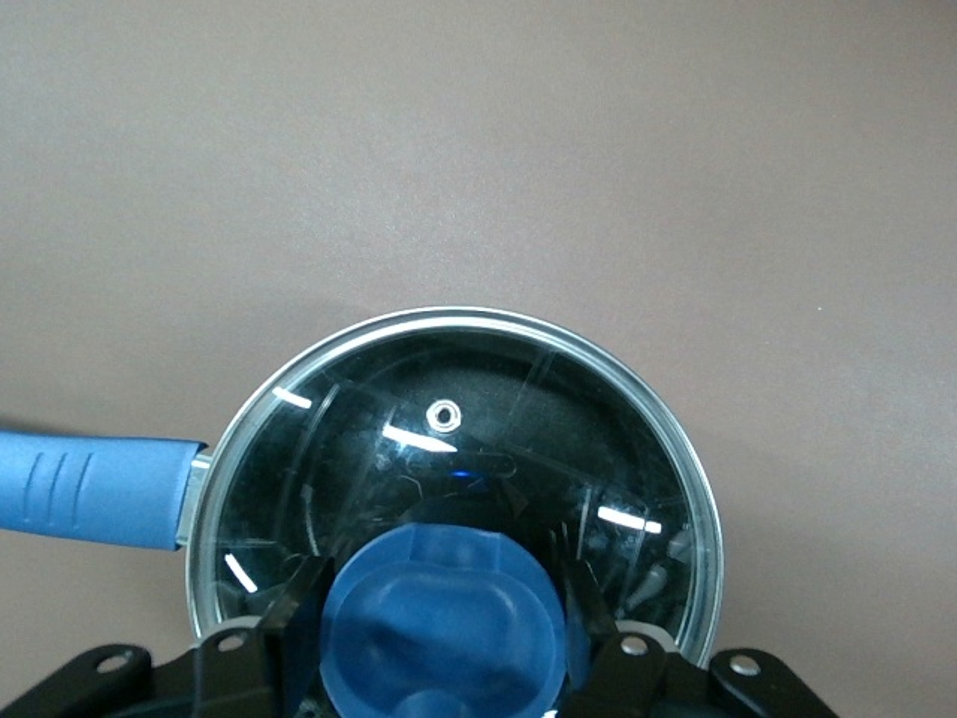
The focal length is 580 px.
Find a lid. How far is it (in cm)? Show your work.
Location: (483, 419)
Edge pixels: (213, 464), (708, 492)
Size in pixels = sqrt((708 - 213)^2 + (492 - 464)^2) = 496 px
Real size: about 15.6 cm
Depth = focal length * real size / size in pixels = 580 * 15.6 / 496 = 18.2 cm
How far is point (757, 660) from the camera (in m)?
0.104
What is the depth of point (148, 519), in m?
0.198
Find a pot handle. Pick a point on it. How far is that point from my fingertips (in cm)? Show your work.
Where the fingertips would meet: at (446, 584), depth: about 16.4 cm
Pot handle: at (68, 486), depth: about 19.4 cm
Ahead = object depth - fingertip depth = 19.4 - 16.4 = 3.0 cm
Right of the fingertips: about -13.0 cm
Down from the fingertips: about -2.1 cm
Straight-line distance = sqrt(ahead^2 + right^2 + down^2) = sqrt(3.0^2 + (-13.0)^2 + (-2.1)^2) = 13.5 cm
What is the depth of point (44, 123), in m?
0.268
